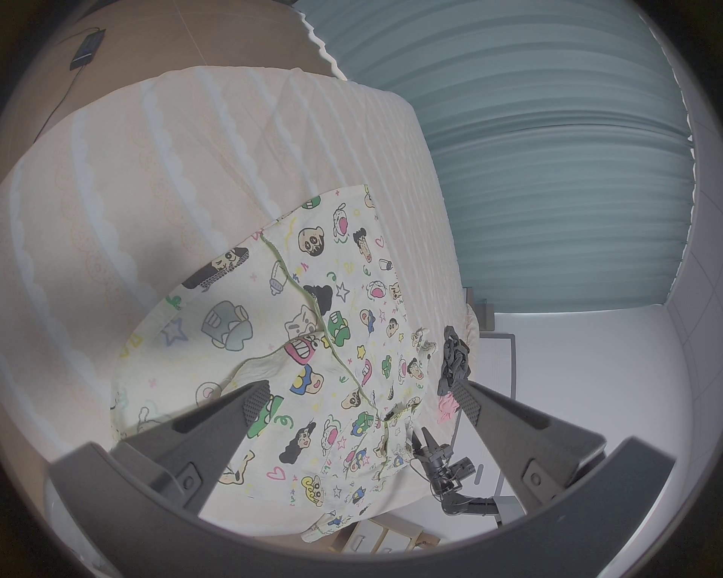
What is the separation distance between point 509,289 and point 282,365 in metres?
2.105

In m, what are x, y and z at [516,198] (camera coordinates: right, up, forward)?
(1.110, 0.641, 1.073)

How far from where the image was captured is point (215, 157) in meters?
0.142

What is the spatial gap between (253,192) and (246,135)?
7.5 cm

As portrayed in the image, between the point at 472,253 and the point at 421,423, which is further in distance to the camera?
the point at 472,253

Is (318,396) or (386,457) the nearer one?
(318,396)

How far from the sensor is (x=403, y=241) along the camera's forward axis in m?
0.482

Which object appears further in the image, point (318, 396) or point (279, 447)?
point (318, 396)

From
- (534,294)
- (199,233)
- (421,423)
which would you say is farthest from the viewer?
(534,294)

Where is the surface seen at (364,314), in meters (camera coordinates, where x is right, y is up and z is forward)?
(0.007, -0.043, 0.324)

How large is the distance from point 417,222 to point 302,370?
545 mm

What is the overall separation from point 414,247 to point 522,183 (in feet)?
3.955

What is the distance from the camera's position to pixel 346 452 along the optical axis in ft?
0.868

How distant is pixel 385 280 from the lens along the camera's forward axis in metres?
0.393

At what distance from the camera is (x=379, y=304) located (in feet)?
1.210

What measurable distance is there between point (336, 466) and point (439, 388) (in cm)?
65.6

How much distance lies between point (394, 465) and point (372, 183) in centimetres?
66.4

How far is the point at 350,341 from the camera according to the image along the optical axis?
0.286 meters

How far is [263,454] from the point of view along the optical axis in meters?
0.152

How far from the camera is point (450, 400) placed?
0.756 metres

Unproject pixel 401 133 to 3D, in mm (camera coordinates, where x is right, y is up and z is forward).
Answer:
(146, 553, 572)

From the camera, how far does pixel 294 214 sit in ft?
0.717

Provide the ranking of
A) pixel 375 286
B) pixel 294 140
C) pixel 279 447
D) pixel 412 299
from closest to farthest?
pixel 279 447 → pixel 294 140 → pixel 375 286 → pixel 412 299
